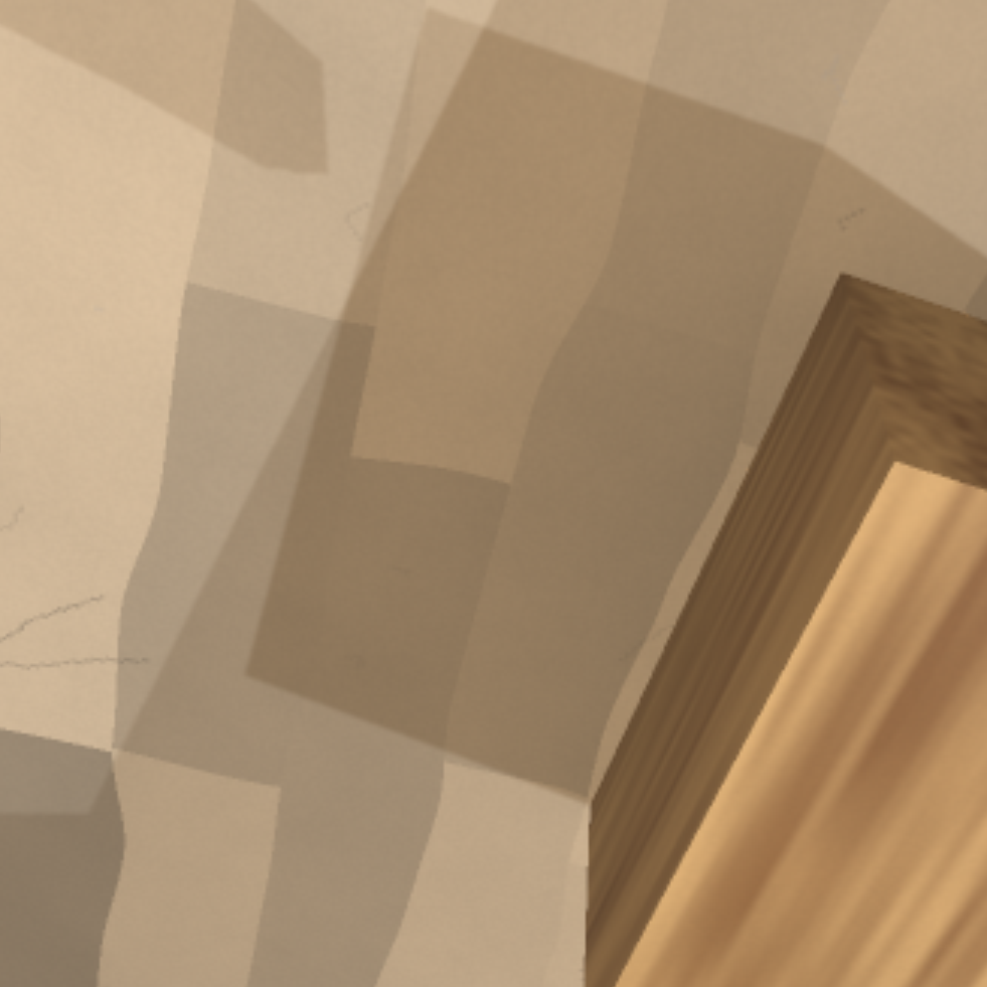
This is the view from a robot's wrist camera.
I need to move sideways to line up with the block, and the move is 4.5 cm to the right.
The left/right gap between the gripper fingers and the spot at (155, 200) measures 3.5 cm to the left.
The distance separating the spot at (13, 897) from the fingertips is 12.8 cm.
